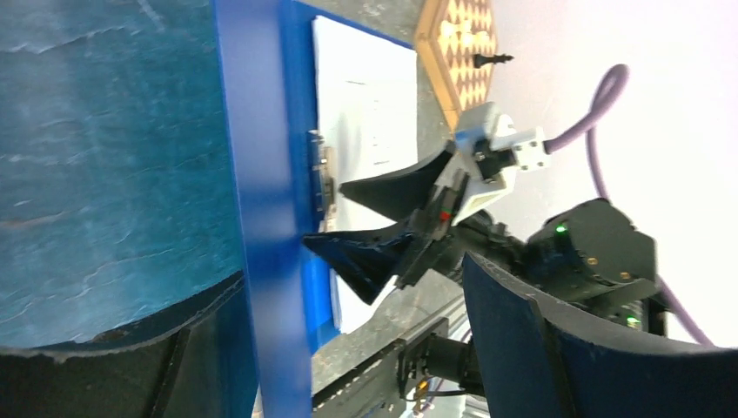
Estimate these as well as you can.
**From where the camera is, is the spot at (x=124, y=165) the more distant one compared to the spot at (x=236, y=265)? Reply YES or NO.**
NO

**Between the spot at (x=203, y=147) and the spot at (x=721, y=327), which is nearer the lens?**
spot at (x=203, y=147)

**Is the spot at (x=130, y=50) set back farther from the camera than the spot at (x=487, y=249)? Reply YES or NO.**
NO

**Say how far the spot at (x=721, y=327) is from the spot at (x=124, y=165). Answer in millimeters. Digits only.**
912

